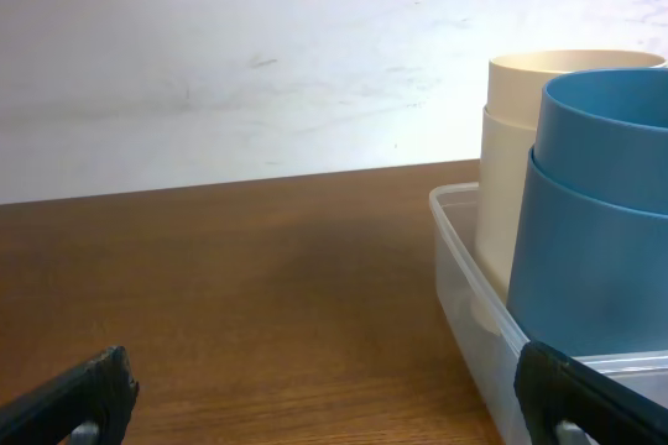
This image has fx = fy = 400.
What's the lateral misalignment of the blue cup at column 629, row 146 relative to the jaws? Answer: 10.3 cm to the right
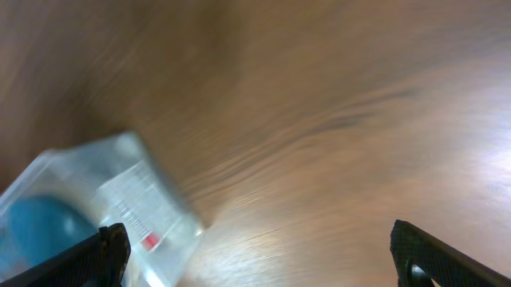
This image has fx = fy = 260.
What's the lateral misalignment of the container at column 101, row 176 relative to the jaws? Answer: 15.0 cm to the left
